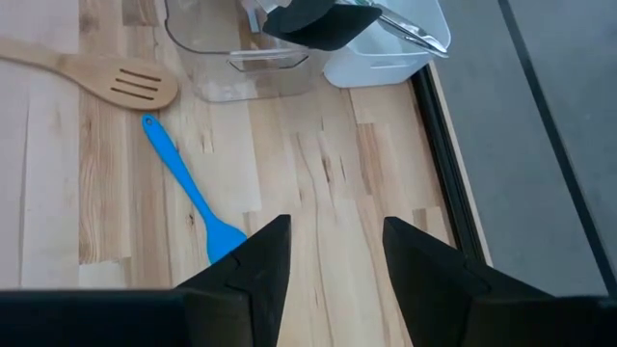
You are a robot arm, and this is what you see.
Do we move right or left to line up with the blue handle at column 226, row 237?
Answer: left
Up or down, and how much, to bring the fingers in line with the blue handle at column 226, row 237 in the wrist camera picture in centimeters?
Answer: down by 11.8
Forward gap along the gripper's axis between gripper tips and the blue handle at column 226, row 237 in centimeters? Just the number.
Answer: 18.3
